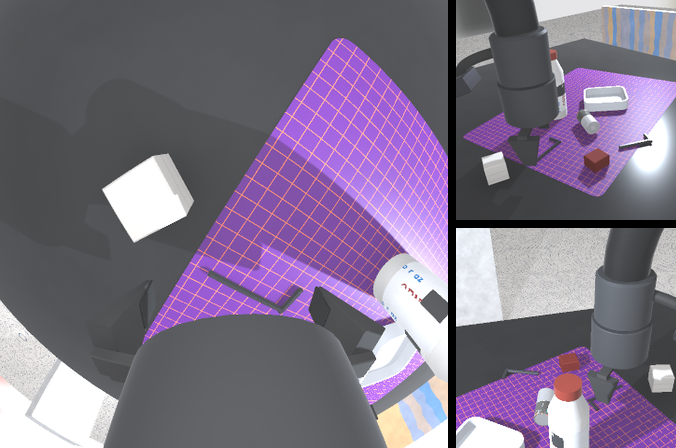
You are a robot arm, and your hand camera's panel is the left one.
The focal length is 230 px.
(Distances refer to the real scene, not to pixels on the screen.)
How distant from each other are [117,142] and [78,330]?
178mm

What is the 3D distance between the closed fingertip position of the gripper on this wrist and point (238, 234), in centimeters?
3.8

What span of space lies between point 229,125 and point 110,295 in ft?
0.477

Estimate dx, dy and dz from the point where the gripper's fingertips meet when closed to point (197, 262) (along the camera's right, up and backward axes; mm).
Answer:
(-23, 18, -18)

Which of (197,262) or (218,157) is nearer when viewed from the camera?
(218,157)

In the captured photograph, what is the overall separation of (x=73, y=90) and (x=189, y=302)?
165 millimetres

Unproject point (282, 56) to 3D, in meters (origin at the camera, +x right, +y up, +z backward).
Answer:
(0.033, 0.094, -0.100)

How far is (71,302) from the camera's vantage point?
15.7cm

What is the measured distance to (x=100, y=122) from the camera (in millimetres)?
112

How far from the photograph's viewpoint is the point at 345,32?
0.298 feet

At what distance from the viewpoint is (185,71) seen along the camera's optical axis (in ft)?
0.339

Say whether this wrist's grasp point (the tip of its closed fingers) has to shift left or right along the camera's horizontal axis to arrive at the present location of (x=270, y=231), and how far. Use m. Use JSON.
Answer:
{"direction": "right", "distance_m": 0.022}

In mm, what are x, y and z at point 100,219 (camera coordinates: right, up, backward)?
(-80, 3, -132)

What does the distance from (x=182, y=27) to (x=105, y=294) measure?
0.620ft

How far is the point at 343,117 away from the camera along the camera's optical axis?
0.363ft

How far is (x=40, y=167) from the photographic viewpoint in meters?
0.119

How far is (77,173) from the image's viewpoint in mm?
121

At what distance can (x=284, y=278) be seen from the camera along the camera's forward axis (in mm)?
146

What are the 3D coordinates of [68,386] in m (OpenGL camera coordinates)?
(-0.825, -0.865, -0.775)

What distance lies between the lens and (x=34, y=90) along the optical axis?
0.325ft

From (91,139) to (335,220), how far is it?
16.0cm

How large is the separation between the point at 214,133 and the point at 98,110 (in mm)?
72
